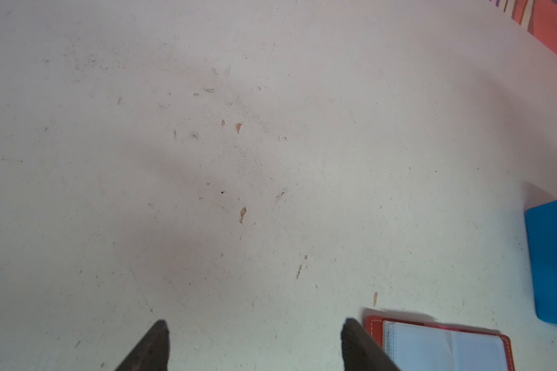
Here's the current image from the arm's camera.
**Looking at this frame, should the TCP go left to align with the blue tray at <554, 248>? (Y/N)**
N

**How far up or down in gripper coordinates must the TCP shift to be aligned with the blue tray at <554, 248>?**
The TCP, moving up or down in the end effector's frame to center on the blue tray at <554, 248>, needs to go 9.0 centimetres down.

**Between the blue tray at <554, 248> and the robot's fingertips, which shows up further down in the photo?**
In the photo, the robot's fingertips appear further down.

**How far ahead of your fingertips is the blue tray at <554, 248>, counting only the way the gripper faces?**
Measured along the approach axis, the fingertips are short of the blue tray at <554, 248> by 14.9 centimetres.

